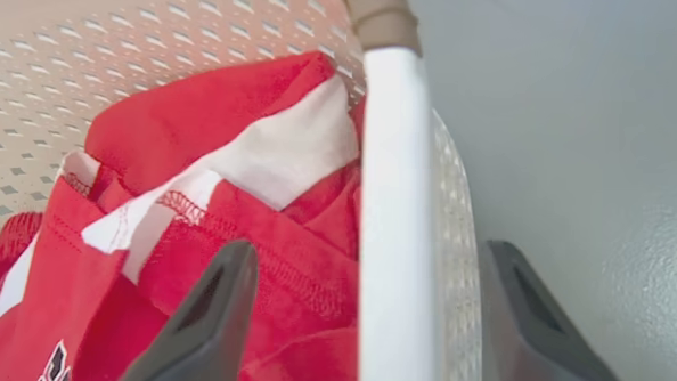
Now determine: the handle bar @ <399, 316> or the spot at pixel <192, 78>, which is farther from the camera?

the spot at pixel <192, 78>

Where along the depth axis is the spot at pixel <311, 297>, counting from the camera? In centimeters, please.

15.2 cm

How much extra depth does the spot at pixel <210, 104> have over the spot at pixel <377, 374>? In centimeters, please.

11.9 cm

Which is nearest the camera out of the spot at pixel <235, 76> and the spot at pixel <139, 215>?

the spot at pixel <139, 215>

what is distance of the spot at pixel <55, 248> to the camera
In centimeters, please.

18.4 cm

Tell me how far it is between the spot at pixel <377, 374> and the handle bar @ <399, 316>. In centimeters, please.

0.8 cm

